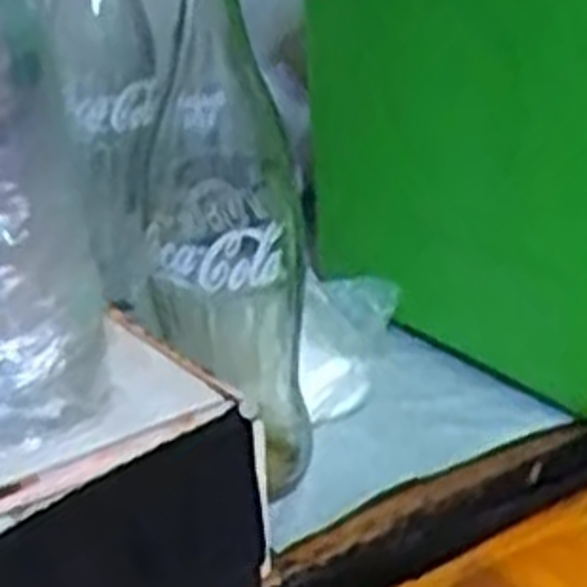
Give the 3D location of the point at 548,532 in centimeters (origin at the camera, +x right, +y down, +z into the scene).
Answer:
(14.0, 13.2, 70.0)

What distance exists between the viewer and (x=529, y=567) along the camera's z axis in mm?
668

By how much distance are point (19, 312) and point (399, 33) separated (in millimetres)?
381

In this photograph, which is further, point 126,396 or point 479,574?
point 479,574

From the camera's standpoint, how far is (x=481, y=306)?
2.511 feet

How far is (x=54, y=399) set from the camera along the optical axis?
1.770 ft

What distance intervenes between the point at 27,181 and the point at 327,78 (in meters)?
0.357

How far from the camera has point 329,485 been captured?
0.694 metres

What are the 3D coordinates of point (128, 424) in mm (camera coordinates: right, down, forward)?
(-72, 57, 561)

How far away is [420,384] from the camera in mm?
765

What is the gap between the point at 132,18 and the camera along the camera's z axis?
31.73 inches

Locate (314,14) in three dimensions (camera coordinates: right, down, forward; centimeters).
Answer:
(1.3, -17.1, 81.0)

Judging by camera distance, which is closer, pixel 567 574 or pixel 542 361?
pixel 567 574

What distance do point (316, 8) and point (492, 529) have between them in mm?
335

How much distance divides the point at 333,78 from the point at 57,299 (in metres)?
0.357

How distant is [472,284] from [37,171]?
338mm

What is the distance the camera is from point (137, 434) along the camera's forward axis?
1.821ft

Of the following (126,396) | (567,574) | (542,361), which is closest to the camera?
(126,396)

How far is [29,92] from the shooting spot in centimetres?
48.8

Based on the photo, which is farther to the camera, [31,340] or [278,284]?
[278,284]

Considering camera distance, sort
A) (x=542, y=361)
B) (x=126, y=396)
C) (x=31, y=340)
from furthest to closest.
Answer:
(x=542, y=361)
(x=126, y=396)
(x=31, y=340)

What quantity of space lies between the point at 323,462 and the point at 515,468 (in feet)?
0.357

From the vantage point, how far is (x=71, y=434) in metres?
0.550
